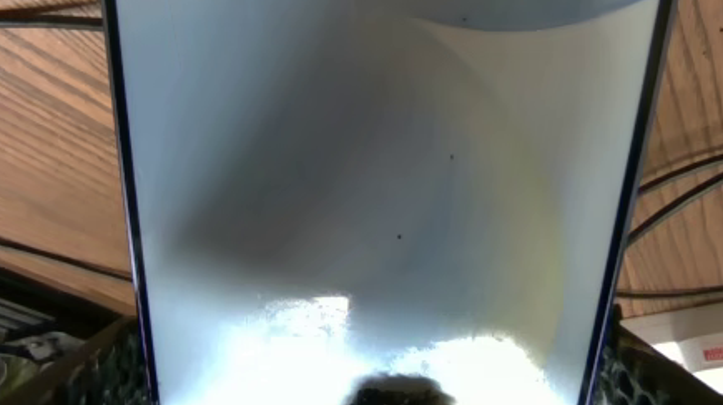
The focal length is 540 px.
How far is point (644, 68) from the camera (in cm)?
6.6
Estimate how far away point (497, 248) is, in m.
0.075
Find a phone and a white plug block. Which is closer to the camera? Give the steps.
Phone: at (389, 17), depth ≈ 6.4 cm
White plug block: at (712, 337), depth ≈ 38.4 cm
Compare the depths: 6.4 < 38.4
Closer: phone
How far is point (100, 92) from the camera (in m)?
0.218
